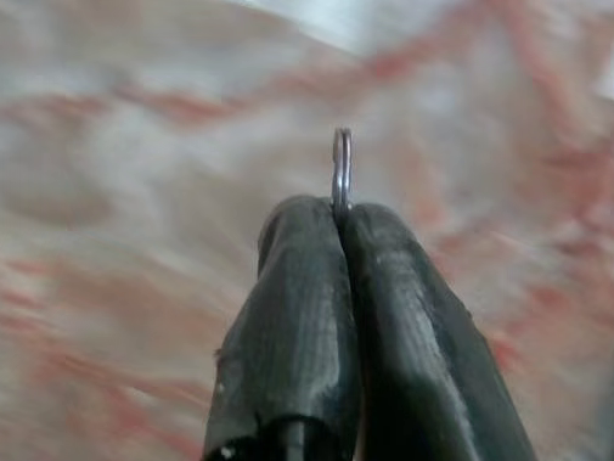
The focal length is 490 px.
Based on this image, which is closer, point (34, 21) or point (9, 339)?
point (34, 21)

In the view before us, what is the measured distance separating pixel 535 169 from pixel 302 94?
0.20 m

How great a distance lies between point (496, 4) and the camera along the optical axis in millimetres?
288

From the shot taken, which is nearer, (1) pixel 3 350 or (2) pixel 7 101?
(2) pixel 7 101

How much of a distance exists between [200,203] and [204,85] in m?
0.07

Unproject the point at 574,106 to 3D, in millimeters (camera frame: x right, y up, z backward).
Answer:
(192, 89, -347)

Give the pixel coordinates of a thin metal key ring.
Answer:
(342, 169)

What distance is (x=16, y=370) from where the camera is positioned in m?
0.31

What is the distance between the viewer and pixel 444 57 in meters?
0.29

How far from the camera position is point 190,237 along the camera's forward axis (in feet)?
0.99

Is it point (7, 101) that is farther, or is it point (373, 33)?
point (373, 33)

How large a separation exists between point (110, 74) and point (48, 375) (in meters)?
0.21

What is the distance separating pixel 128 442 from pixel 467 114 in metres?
0.35

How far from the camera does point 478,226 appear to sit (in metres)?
0.38

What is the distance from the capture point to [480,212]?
14.57 inches

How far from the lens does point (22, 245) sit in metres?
0.27

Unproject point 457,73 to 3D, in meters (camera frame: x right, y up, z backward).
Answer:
(0.095, 0.099, -0.304)

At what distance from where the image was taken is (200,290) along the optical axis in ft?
1.06
